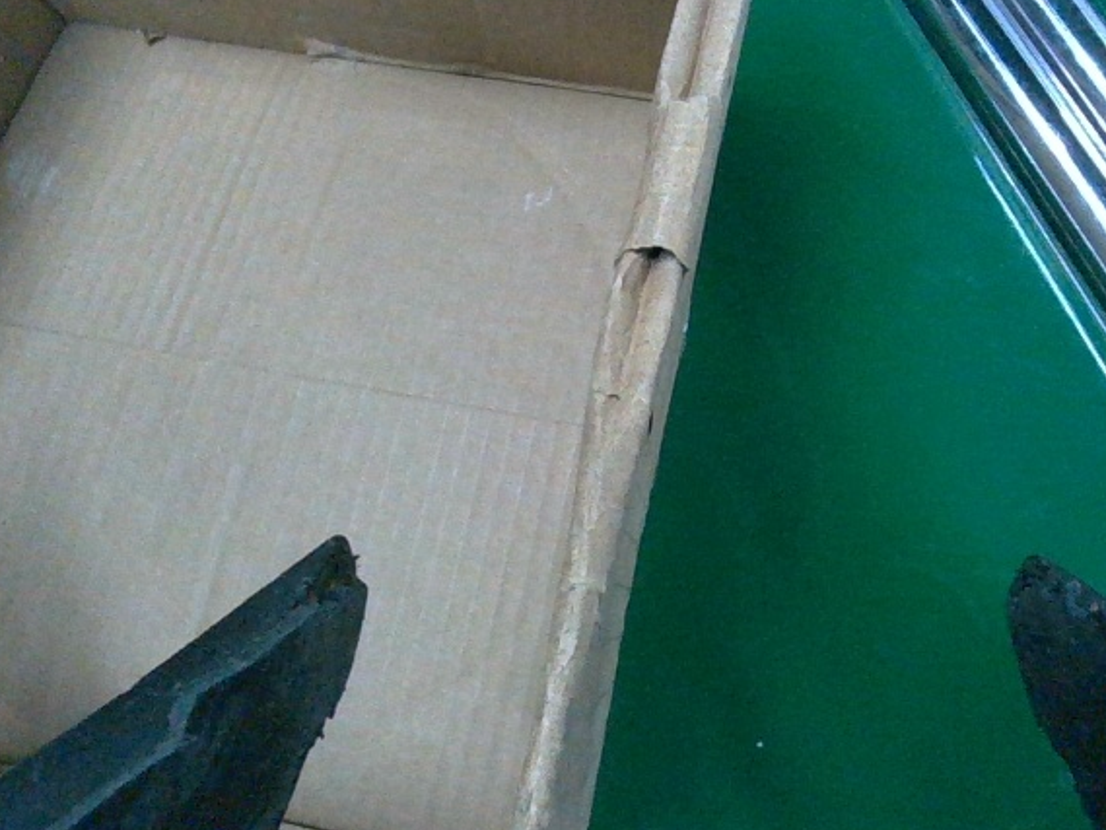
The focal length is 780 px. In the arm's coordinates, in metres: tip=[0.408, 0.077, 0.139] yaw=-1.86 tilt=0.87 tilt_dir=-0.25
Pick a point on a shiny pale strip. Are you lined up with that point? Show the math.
Shiny pale strip: pixel (1066, 82)
Going straight down, the gripper lands at: (660, 632)
Error right in the picture ≈ 0.186 m
Error up in the picture ≈ 0.242 m
Picture right, in the arm's axes = (cos(yaw), sin(yaw)) = (cos(-1.86), sin(-1.86)) = (-0.285, -0.958)
Picture up, in the arm's axes = (-sin(yaw), cos(yaw)) = (0.958, -0.285)
Move = error right * picture right + error up * picture up = 0.186 * (-0.285, -0.958) + 0.242 * (0.958, -0.285) = (0.179, -0.247) m
New position = tip + move = (0.408, 0.077) + (0.179, -0.247) = (0.587, -0.170) m
Length of the move = sqrt(0.179^2 + (-0.247)^2) = 0.305 m
Lined up (within 0.02 m)? 0.305 >= 0.02, so no
